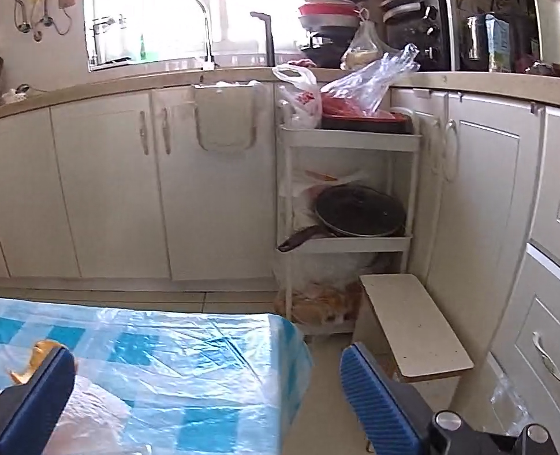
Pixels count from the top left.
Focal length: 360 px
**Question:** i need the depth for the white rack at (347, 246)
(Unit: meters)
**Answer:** Around 0.931 m

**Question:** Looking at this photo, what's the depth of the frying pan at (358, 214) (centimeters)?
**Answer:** Around 99.6 cm

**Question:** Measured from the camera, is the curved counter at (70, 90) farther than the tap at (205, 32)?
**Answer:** No

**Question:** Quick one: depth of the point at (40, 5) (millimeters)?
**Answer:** Around 1187 mm

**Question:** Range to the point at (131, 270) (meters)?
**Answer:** Around 1.191 m

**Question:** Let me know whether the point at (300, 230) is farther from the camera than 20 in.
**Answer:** Yes

